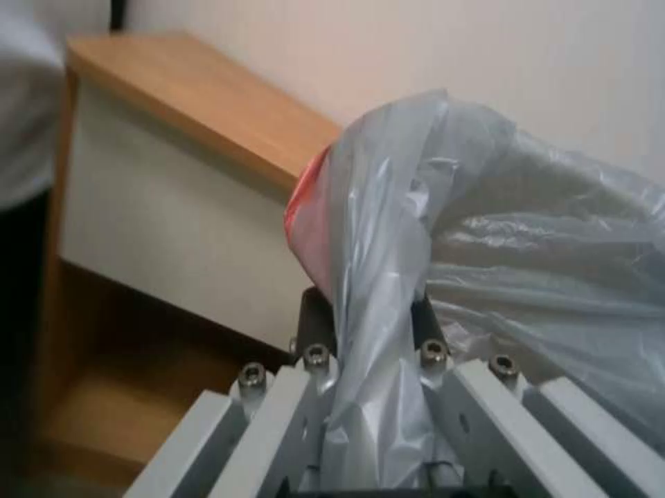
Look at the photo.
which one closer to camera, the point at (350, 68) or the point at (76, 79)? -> the point at (76, 79)
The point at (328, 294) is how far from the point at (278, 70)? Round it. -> 21 inches
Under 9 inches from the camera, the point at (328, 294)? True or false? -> true
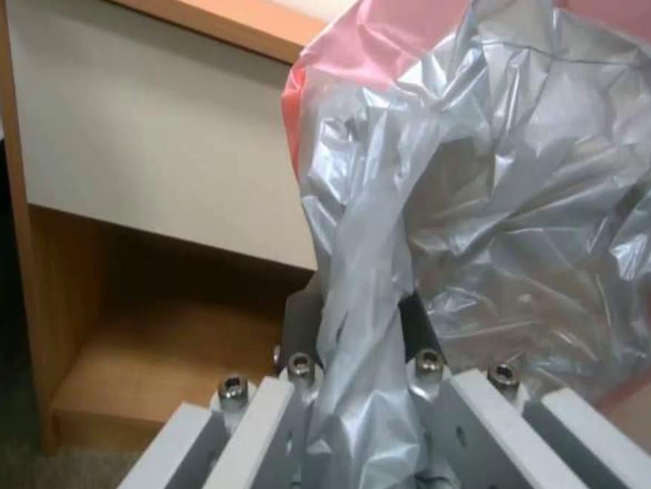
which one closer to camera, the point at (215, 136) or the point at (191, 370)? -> the point at (215, 136)
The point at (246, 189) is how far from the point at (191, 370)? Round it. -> 11 inches
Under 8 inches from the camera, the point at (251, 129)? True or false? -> false
